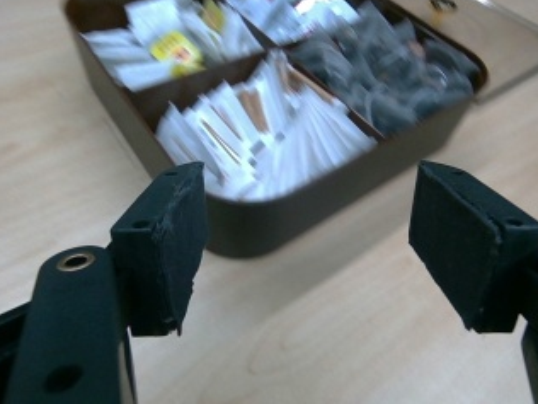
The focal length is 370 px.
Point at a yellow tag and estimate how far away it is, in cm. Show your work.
Pixel: (174, 48)
Edge pixels: (152, 47), (194, 47)
Span in the image = 194 - 152 = 42 px
Actual span ≈ 3.2 cm
Depth = focal length × actual span / span in the image = 370 × 3.2 / 42 = 28.2 cm
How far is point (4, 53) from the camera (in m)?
0.33
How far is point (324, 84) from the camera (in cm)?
26.8
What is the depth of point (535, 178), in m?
0.31
